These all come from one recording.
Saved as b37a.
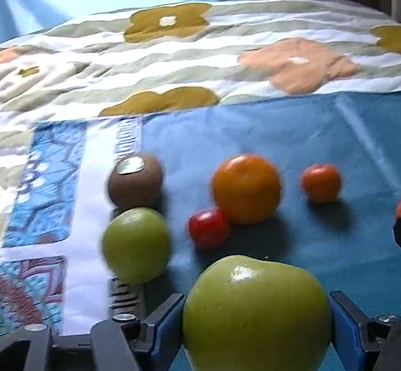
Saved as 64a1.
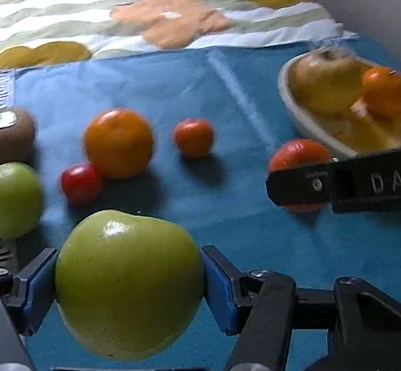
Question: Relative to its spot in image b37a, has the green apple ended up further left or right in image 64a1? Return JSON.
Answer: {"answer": "left"}

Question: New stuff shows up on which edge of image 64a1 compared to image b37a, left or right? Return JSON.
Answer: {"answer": "right"}

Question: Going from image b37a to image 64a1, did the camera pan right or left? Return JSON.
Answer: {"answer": "right"}

